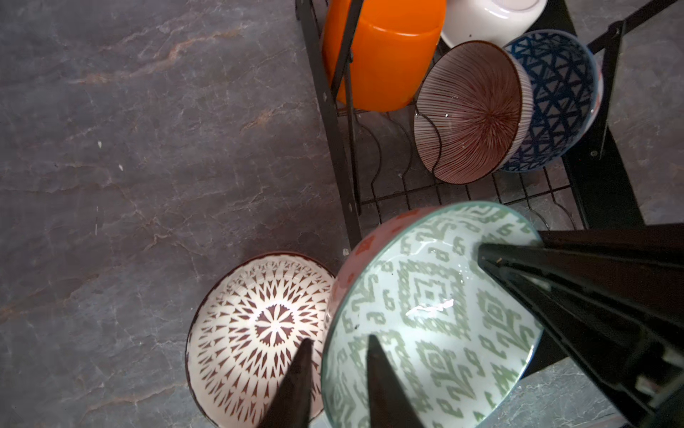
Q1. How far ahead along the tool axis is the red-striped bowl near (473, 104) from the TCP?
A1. 20.5 cm.

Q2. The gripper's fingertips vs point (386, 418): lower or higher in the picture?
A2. Higher.

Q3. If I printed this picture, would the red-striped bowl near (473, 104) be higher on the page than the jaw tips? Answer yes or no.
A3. Yes.

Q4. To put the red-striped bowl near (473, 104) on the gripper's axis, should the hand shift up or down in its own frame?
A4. Up.

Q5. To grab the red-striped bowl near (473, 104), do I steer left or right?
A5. Right.

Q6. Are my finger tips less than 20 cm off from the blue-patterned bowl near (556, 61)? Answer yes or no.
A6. No.

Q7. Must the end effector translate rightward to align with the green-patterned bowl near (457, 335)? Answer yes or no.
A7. Yes.

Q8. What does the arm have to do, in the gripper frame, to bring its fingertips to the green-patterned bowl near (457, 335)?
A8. 7.3 cm right / 4.3 cm down / 3.9 cm forward.

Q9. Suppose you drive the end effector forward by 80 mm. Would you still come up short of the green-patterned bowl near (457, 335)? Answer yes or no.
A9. No.

